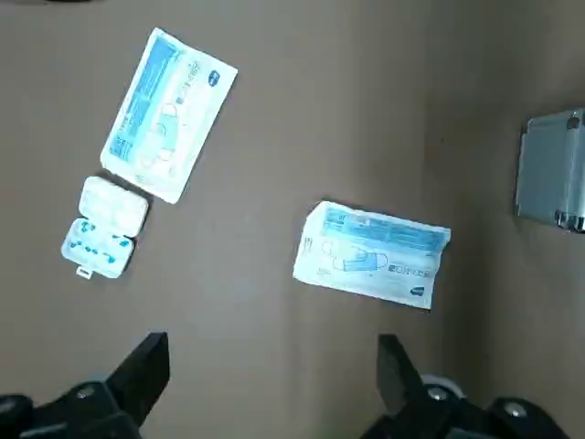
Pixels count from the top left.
Moving the small white case at <98, 242> away from the photo's centre by pulling: which side is the puller on, left or right?
left
If the white-and-blue printed packet at <382, 256> slid sideways at a constant speed, which way, left or right, would get it out of the photo sooner?
right
